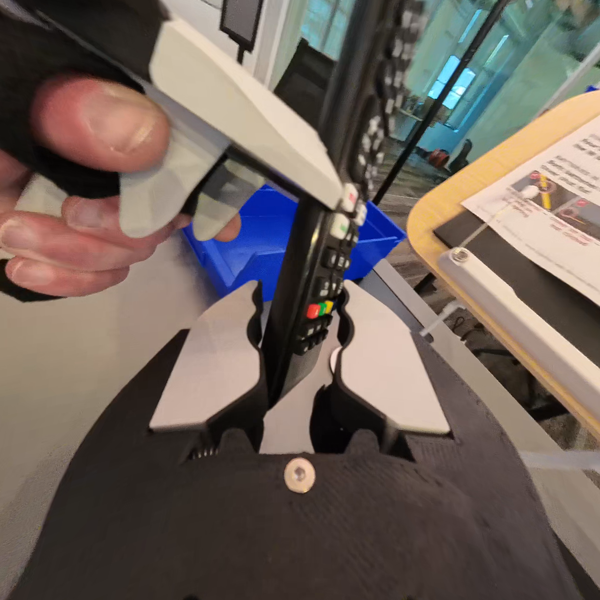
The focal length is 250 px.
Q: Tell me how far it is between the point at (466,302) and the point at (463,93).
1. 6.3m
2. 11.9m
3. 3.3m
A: 1
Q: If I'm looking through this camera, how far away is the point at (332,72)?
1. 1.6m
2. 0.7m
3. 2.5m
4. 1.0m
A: 4
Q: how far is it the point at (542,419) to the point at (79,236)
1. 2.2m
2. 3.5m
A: 1
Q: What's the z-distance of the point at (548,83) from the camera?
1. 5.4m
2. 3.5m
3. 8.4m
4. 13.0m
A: 2
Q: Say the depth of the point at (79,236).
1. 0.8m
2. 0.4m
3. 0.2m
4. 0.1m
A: 4
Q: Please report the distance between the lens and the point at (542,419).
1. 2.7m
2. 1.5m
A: 2
